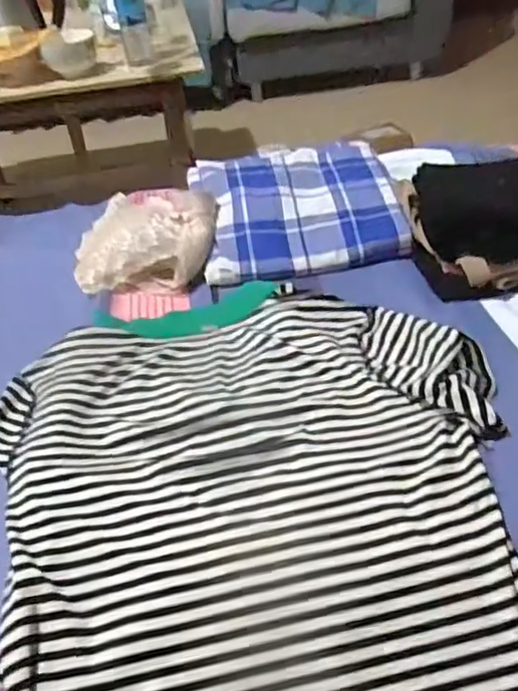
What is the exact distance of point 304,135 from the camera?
259.3 cm

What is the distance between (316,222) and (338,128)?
1.843 m

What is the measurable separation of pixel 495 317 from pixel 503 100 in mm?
1653

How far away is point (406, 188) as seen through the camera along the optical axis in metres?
0.833

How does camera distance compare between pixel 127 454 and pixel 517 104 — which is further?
pixel 517 104

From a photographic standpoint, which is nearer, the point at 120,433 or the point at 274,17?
the point at 120,433

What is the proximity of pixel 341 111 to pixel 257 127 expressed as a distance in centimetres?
43.7

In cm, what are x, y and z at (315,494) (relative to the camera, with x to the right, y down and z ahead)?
(4.8, 12.8, 48.9)

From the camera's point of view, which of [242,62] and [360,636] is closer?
[360,636]

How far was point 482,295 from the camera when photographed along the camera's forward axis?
2.271 feet

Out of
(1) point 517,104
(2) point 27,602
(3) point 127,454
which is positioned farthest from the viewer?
(1) point 517,104

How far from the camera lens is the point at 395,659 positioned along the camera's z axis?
1.413 ft

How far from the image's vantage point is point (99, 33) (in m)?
1.656

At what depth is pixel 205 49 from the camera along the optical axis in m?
2.538

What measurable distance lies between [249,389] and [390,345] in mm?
162

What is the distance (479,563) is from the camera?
0.437 meters

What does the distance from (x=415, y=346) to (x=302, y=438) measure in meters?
0.168

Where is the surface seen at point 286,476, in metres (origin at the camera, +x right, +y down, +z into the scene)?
(0.024, 0.116, 0.505)

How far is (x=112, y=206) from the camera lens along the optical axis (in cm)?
88.5

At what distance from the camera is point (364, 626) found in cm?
44.2

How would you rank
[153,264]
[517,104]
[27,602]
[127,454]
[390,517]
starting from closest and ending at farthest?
[27,602] → [390,517] → [127,454] → [153,264] → [517,104]

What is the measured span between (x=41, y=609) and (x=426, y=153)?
34.28 inches

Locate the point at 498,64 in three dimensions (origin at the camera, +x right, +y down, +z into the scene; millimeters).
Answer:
(788, -920, 1984)
